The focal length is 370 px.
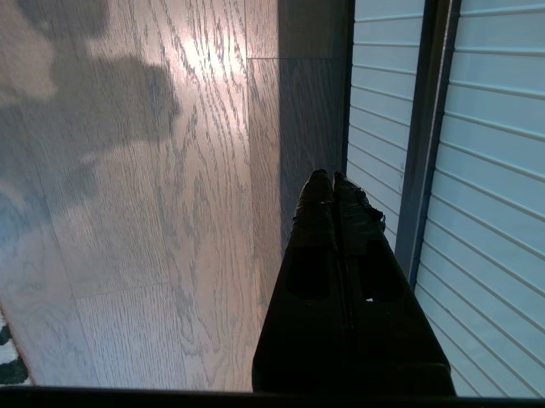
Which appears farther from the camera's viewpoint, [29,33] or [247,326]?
[247,326]

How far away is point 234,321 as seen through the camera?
0.619m

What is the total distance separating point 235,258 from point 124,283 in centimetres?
16.3

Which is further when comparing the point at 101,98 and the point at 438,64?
the point at 101,98

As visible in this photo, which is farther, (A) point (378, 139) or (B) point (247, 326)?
(B) point (247, 326)

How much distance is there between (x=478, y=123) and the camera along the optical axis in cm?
22.8

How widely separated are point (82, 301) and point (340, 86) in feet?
1.553

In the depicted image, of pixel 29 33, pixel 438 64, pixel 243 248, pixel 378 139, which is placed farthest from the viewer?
pixel 243 248

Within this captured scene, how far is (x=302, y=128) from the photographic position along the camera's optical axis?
52.3 centimetres

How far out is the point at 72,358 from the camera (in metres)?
0.560

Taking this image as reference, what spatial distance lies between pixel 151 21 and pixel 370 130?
0.917 ft

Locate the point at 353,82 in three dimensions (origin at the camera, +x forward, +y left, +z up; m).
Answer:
(0.385, -0.087, 0.130)

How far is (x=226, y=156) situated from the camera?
1.666 ft

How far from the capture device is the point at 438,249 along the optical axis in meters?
0.283

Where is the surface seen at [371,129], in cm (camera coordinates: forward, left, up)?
(36.2, -10.0, 7.5)

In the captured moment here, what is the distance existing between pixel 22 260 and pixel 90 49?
0.916ft

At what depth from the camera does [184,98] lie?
18.35 inches

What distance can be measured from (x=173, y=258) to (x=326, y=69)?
1.134ft

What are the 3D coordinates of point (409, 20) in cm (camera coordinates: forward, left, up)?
(27.9, -10.8, 14.4)

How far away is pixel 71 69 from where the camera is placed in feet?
1.389

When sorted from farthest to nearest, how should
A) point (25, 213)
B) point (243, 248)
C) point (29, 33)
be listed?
point (243, 248) → point (25, 213) → point (29, 33)

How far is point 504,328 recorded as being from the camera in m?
0.230

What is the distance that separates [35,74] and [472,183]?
451 mm
